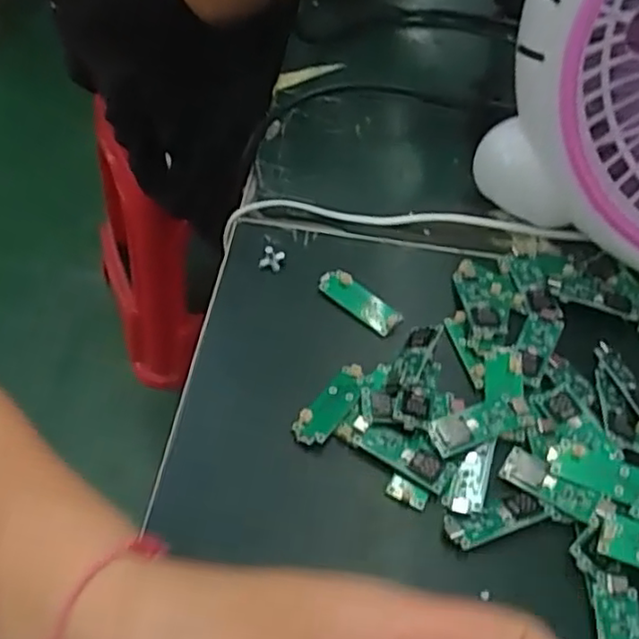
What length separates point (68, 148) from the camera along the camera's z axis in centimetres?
151.7

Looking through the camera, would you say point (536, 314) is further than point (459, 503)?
Yes

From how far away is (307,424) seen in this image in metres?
0.326

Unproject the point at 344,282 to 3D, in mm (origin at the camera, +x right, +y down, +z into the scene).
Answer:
(14, -20, 384)

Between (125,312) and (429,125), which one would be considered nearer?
(429,125)

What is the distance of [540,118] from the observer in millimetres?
378

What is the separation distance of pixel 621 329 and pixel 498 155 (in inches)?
4.96

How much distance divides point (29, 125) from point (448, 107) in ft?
4.428

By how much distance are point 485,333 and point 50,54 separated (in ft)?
4.780

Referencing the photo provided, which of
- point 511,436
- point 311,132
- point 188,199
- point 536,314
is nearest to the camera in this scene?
point 511,436

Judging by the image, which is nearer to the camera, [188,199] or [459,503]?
[459,503]

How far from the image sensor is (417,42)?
1.860 ft

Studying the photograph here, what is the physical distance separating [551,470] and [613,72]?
9.70 inches

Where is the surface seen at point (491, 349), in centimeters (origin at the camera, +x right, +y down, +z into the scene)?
(9.1, 1.6, 35.3)

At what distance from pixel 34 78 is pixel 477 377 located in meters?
1.506

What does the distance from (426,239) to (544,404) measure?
0.131 m

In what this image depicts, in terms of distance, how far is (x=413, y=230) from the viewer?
41.6 centimetres

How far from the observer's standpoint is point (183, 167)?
2.773 feet

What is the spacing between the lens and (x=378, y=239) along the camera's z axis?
417mm

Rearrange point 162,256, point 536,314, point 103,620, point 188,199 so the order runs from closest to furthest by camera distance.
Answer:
point 103,620
point 536,314
point 188,199
point 162,256

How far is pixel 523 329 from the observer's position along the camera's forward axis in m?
0.364

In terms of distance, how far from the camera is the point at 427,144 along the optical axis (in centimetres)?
47.0

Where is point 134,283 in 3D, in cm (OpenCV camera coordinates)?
(-31.0, -5.9, 113.6)
